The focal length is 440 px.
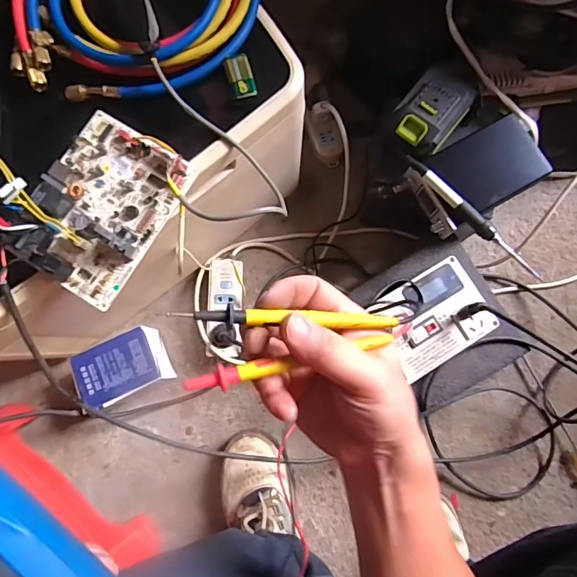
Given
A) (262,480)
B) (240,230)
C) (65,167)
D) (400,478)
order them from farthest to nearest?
(240,230) → (262,480) → (65,167) → (400,478)

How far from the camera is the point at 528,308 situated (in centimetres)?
70.7

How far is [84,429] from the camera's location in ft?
2.307

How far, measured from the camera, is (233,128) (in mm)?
454

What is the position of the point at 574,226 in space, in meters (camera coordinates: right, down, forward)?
(0.475, -0.103, 0.737)

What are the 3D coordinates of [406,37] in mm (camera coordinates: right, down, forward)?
(165, -350, 619)

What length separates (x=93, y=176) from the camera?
1.445 ft

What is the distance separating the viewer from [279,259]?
74.1cm

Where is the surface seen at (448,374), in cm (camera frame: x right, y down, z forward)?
(23.0, 12.4, 63.7)

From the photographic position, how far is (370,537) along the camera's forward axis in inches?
11.82

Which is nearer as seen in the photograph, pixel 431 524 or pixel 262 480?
pixel 431 524

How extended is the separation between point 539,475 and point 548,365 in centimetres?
16.5

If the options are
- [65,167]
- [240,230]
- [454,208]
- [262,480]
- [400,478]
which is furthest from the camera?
[240,230]

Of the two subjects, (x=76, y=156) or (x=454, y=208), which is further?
(x=454, y=208)

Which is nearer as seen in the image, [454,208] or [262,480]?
[454,208]

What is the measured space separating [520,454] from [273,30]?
0.674 metres

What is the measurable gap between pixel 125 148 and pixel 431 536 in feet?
1.389

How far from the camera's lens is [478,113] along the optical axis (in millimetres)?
614

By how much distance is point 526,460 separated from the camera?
2.207ft

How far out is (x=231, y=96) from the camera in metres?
0.451

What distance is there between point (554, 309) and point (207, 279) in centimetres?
54.1

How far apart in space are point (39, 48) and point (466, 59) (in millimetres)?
512

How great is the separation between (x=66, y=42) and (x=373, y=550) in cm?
53.3
